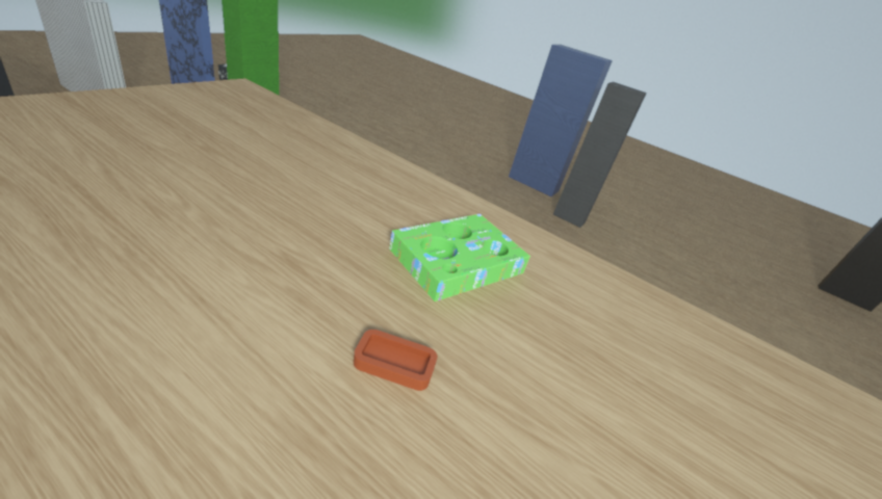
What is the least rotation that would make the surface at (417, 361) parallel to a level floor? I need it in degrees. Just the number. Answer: 1
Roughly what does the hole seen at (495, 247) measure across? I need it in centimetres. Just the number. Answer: 3.9
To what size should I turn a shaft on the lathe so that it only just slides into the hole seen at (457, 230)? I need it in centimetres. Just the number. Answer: 4.3
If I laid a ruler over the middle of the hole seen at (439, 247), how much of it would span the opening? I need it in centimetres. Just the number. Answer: 5.0
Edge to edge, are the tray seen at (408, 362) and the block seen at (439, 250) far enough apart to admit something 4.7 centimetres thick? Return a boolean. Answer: True
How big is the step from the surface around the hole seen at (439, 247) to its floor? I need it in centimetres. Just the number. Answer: 1.9
